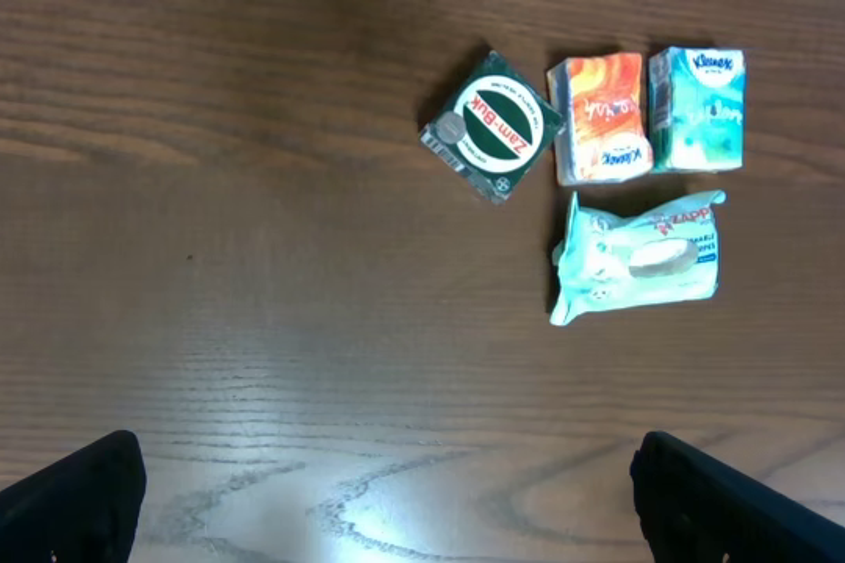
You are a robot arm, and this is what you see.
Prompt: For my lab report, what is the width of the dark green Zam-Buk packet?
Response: 0.061m

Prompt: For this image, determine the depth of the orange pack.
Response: 0.300m

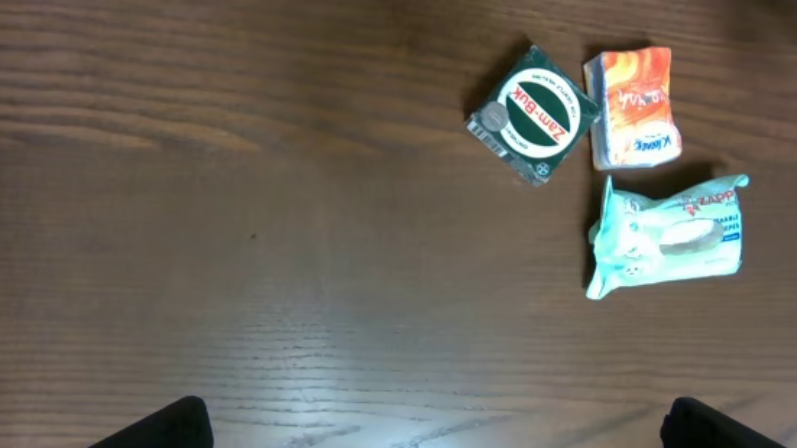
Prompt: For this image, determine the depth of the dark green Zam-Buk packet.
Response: 0.297m

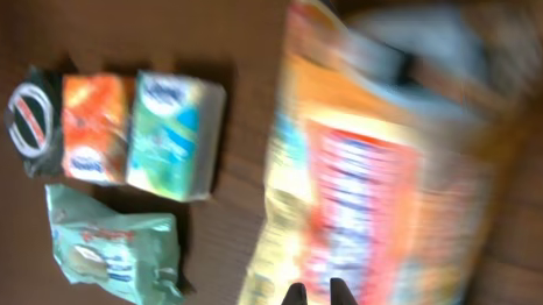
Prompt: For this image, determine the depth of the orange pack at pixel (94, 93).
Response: 0.255m

